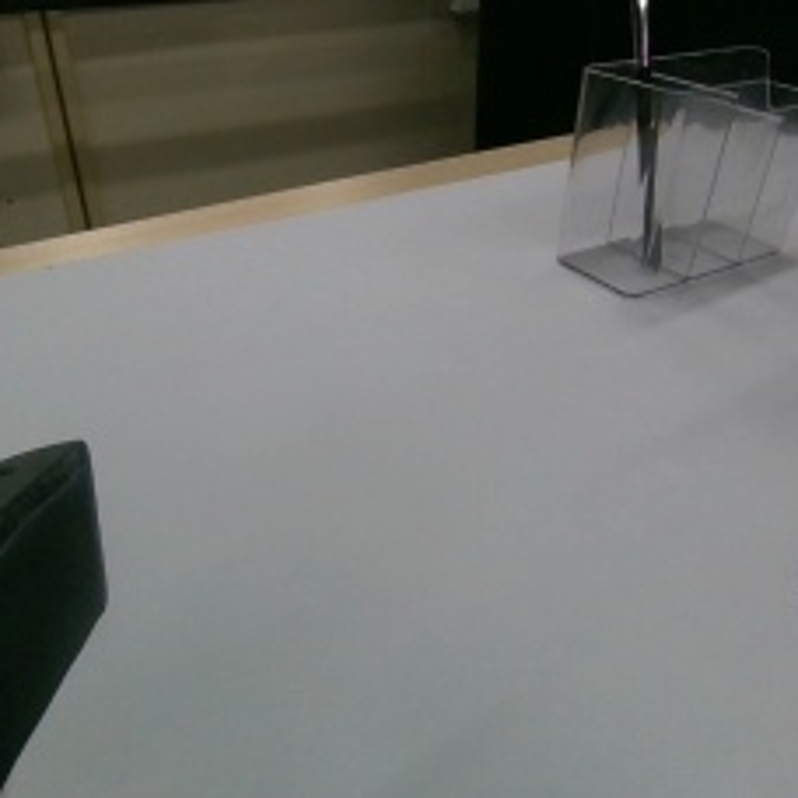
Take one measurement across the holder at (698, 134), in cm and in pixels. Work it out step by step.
Physical size: about 12.9 cm
Edges: (679, 283), (713, 51)
Size in the image = sqrt((713 - 679)^2 + (283 - 51)^2) = 234 px
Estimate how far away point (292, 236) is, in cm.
44.5
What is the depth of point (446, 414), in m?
0.30
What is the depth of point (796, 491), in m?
0.27
